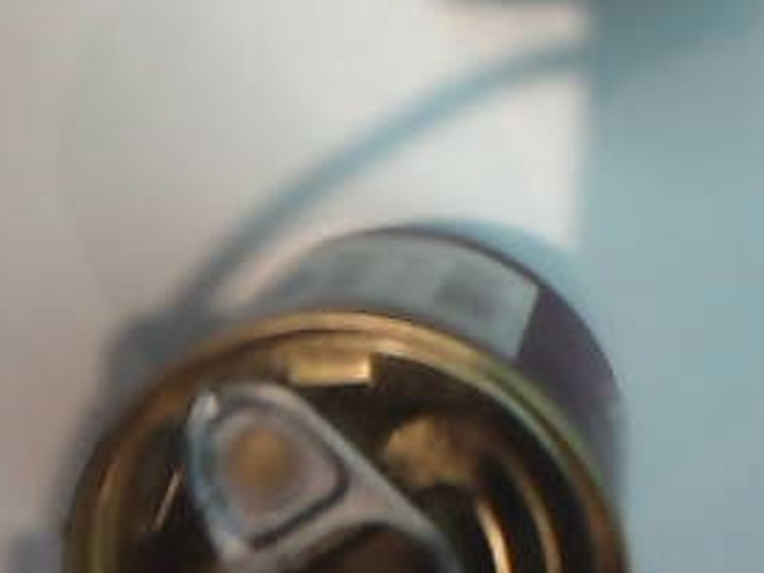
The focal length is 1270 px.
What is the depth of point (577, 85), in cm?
14.8
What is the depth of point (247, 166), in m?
0.154
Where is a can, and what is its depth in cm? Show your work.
Position in the image: (351, 568)
Opposite edges: (71, 514), (614, 514)
Size in the image = 614 - 71 = 543 px
Real size ≈ 5.0 cm
Distance = focal length · real size / size in the image = 1270 · 5.0 / 543 = 11.7 cm
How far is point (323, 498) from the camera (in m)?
0.115
